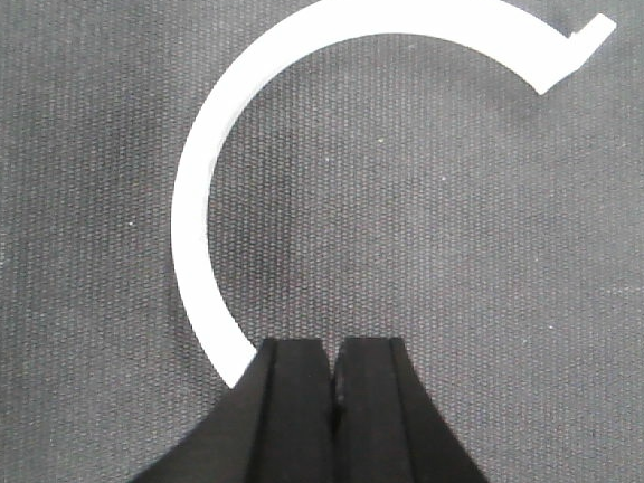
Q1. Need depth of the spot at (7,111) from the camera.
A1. 19.1 cm

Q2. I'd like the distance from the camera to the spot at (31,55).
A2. 19.0 cm

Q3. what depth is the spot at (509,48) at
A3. 20.5 cm

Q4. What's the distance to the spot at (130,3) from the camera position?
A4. 19.5 cm

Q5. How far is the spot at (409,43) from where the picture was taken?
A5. 20.9 cm

